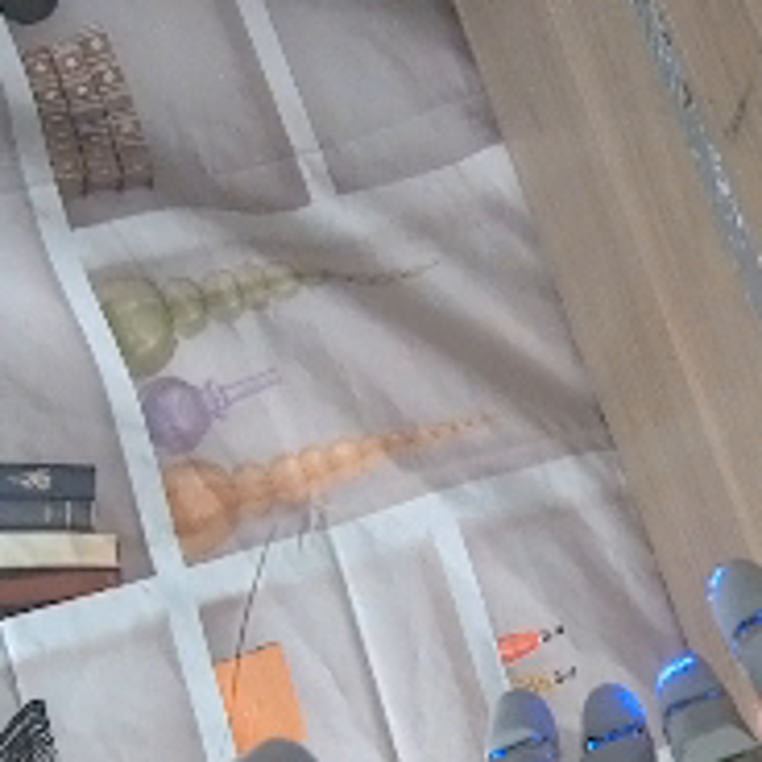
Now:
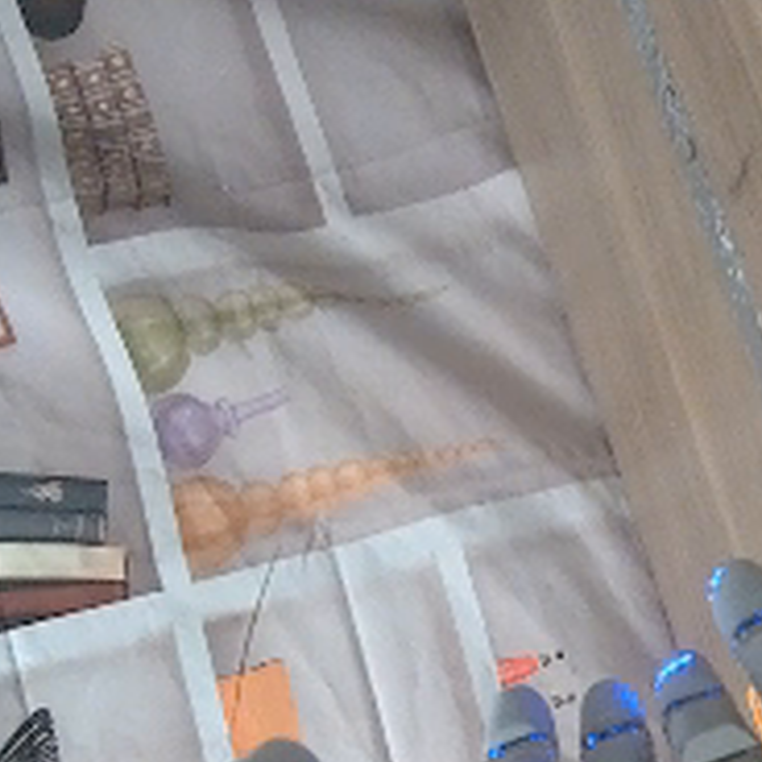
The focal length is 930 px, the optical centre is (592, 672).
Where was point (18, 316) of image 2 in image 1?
[1, 303]
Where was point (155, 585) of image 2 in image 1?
[148, 571]
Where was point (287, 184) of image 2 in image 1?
[271, 163]
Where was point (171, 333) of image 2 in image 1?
[158, 316]
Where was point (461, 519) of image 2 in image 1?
[456, 496]
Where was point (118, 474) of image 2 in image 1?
[106, 459]
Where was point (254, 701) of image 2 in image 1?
[252, 685]
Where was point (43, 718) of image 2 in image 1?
[37, 709]
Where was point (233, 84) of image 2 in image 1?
[213, 65]
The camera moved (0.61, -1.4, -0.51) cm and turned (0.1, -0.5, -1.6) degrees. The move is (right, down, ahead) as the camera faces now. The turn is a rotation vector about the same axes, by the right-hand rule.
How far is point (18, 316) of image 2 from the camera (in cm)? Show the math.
Match in image 1: (1, 303)
Lens distortion: small, but non-square pixels can throw off triangulation
Depth: about 58.2 cm
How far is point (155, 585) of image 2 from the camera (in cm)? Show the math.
Match in image 1: (148, 571)
Lens distortion: small, but non-square pixels can throw off triangulation
Depth: about 55.7 cm
